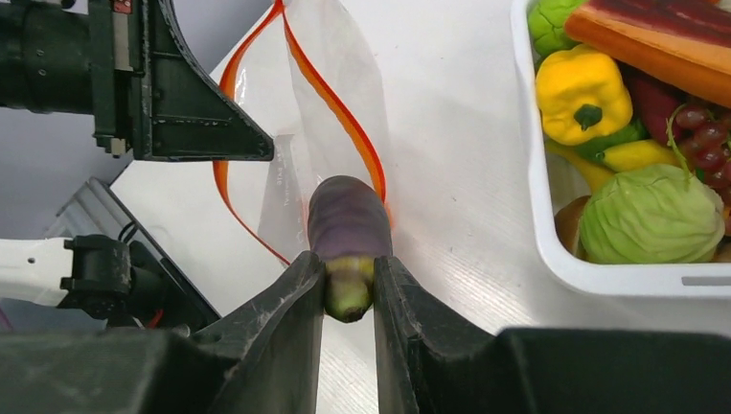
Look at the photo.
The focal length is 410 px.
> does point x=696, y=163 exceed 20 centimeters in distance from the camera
Yes.
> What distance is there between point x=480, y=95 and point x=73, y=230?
Just about 70.1 centimeters.
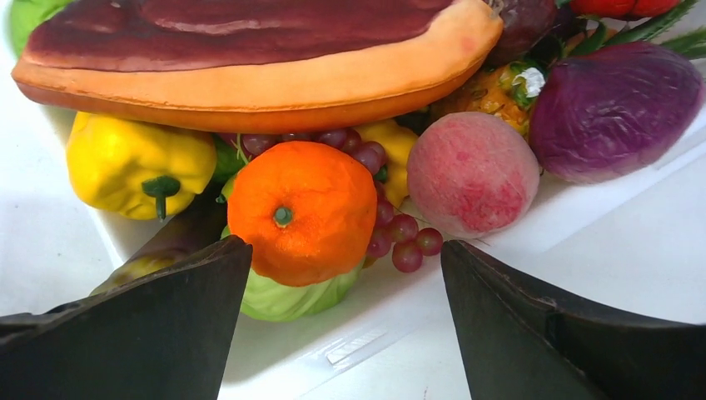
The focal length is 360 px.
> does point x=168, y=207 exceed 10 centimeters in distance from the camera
Yes.
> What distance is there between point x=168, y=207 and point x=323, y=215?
Just about 12.8 centimeters.
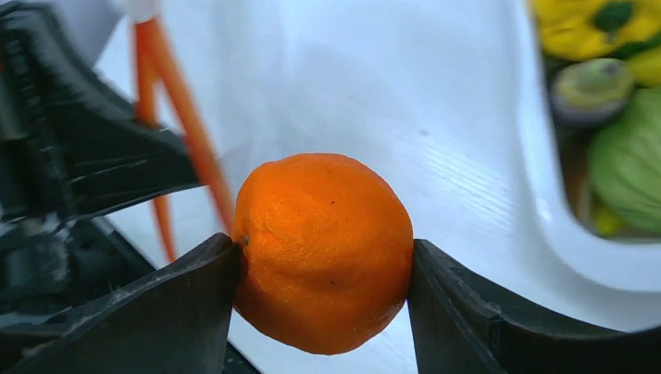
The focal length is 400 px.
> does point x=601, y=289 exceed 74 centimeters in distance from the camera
No.
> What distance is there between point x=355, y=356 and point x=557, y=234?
Just about 24.8 centimeters.
